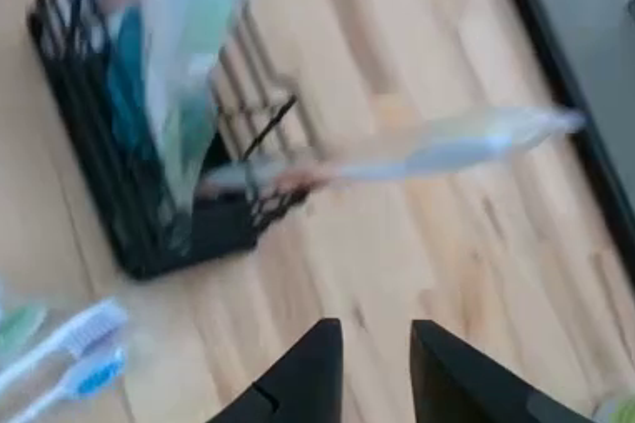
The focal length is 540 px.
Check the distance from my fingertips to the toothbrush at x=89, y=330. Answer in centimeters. 18.8
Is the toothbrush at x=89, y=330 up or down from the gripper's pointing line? down
